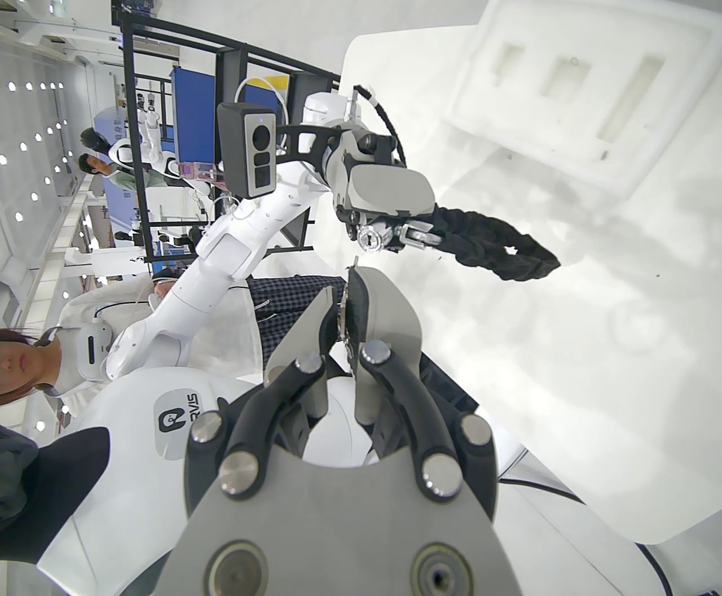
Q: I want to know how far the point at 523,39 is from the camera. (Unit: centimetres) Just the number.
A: 35.1
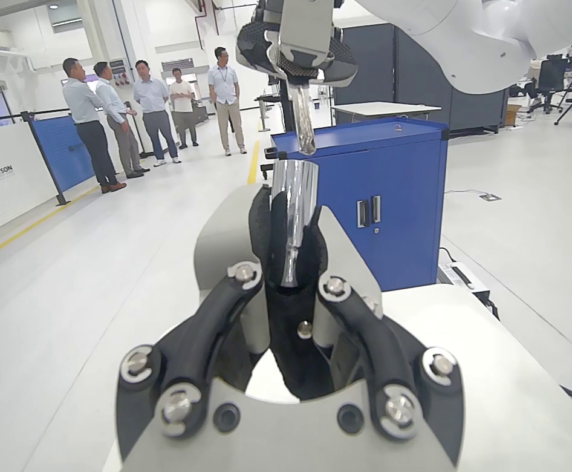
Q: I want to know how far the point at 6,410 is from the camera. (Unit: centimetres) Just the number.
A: 114.0
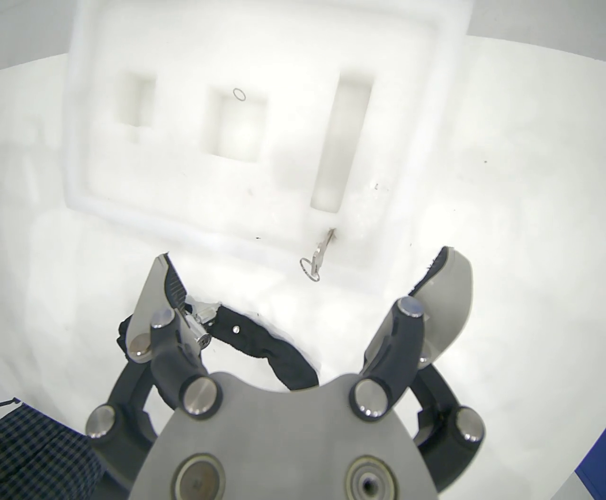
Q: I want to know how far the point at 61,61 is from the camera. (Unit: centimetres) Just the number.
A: 22.8
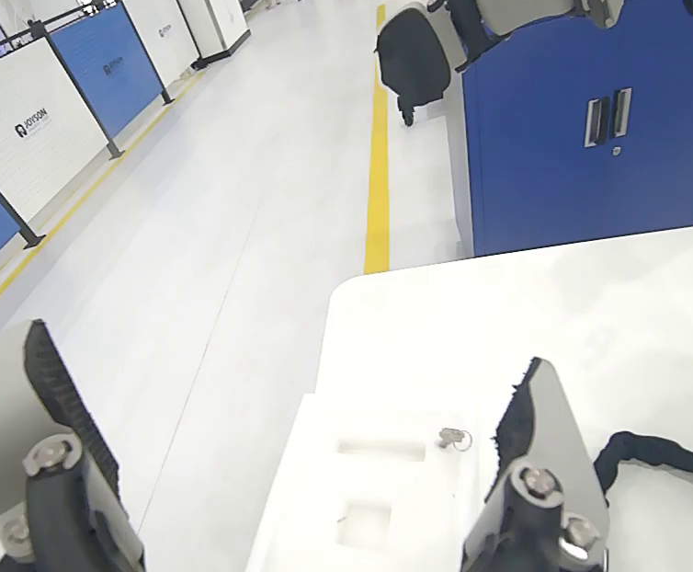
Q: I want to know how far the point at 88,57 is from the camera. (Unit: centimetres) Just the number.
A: 385.5
